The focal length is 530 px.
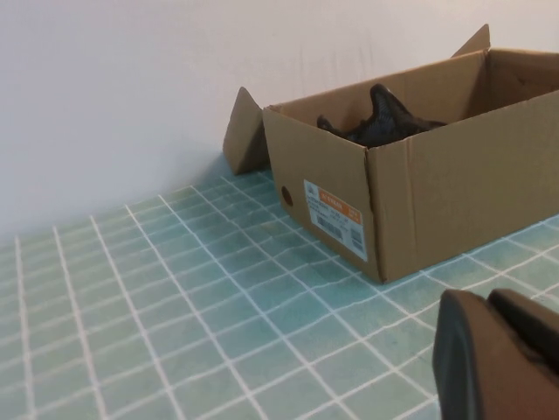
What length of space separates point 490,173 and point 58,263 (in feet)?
1.60

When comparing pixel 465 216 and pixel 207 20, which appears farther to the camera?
pixel 207 20

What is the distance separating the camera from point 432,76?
0.66 m

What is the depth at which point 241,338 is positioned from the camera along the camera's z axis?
43.4 centimetres

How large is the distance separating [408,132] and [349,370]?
295 mm

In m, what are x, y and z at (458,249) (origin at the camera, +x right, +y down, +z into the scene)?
(0.169, 0.030, 0.489)

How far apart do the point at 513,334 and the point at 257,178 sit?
684 millimetres

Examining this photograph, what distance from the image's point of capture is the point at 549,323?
0.301 feet

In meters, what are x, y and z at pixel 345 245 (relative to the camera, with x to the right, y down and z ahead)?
(0.066, 0.027, 0.500)

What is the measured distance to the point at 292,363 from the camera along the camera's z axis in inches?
15.53

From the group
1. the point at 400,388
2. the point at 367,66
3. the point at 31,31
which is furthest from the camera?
the point at 367,66

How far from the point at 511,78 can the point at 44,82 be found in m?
0.58

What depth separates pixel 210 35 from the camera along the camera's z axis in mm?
714

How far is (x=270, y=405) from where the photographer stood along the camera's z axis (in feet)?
1.19

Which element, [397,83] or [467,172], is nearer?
[467,172]

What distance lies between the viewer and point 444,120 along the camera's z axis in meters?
0.69

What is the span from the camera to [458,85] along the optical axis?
0.68m

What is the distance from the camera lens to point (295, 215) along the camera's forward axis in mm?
598

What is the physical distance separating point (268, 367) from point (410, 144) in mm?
207

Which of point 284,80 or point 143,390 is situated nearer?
point 143,390

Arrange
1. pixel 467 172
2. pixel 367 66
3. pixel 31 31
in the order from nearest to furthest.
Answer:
pixel 467 172, pixel 31 31, pixel 367 66

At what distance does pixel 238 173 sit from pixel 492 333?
707 millimetres

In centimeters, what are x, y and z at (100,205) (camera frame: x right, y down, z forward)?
(-24.6, -1.7, 74.3)
